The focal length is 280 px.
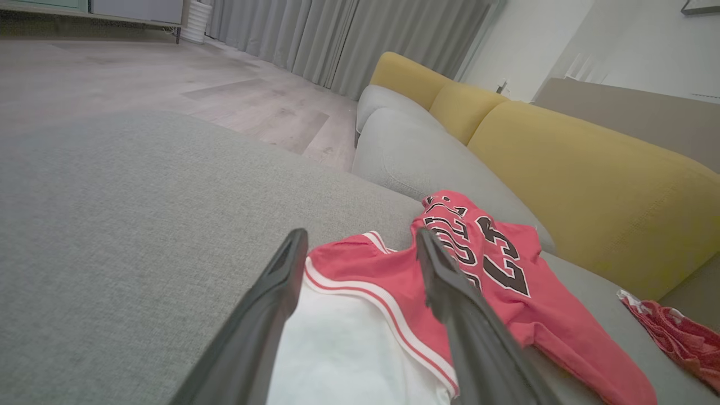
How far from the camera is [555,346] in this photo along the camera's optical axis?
0.232 metres

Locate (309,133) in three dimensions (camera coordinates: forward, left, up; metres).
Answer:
(1.729, 0.319, 0.515)

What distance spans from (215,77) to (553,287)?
7.633 ft

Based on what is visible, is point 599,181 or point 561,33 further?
point 561,33

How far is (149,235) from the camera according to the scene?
0.203 metres

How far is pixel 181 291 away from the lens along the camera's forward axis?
179mm

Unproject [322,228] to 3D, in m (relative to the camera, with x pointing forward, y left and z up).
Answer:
(0.286, 0.039, -0.015)

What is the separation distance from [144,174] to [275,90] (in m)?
2.329

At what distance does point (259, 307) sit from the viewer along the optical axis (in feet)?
0.232

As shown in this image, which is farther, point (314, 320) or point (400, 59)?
point (400, 59)

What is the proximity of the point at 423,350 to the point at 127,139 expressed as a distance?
0.374m

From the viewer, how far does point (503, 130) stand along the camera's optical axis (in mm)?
1329

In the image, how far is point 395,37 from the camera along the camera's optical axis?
3204 mm

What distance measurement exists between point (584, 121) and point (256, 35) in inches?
140.76

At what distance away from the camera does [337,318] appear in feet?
0.626

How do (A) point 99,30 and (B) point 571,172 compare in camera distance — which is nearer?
(B) point 571,172

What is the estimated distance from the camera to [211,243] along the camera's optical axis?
8.56 inches

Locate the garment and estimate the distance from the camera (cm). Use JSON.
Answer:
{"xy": [393, 281], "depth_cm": 22.1}
